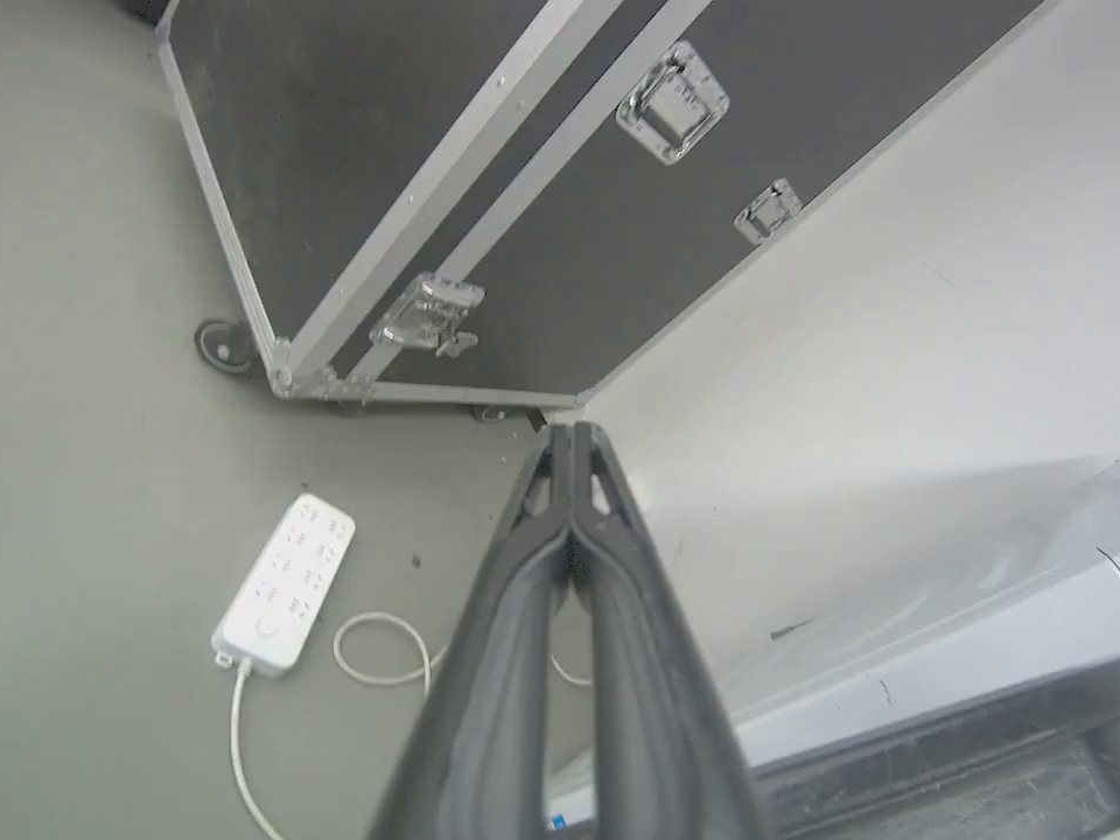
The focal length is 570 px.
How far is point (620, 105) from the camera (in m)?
0.741
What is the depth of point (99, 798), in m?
0.507
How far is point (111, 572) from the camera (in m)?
0.640
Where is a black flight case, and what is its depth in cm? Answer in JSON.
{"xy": [594, 235], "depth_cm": 93.3}
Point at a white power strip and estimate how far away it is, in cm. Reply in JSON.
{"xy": [285, 583], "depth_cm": 75.4}
